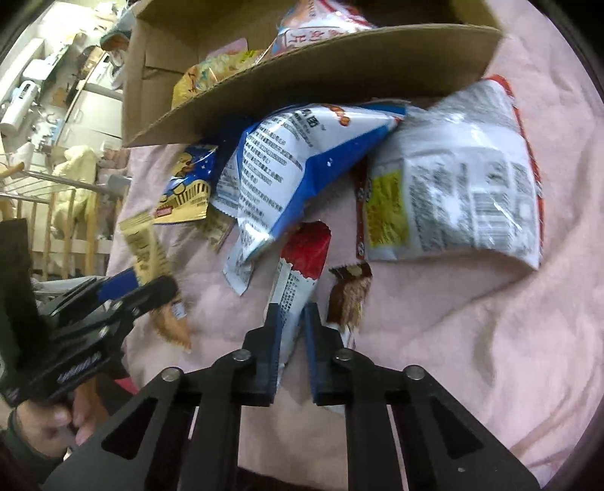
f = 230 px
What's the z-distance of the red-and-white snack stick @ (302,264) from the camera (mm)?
About 122 millimeters.
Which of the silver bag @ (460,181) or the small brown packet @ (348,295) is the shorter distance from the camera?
The silver bag.
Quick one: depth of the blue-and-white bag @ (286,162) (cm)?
About 9.3 centimeters.
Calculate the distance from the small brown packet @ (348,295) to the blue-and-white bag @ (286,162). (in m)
About 0.075 meters.
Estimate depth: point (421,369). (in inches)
About 2.6 inches.
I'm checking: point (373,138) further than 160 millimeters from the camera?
No.
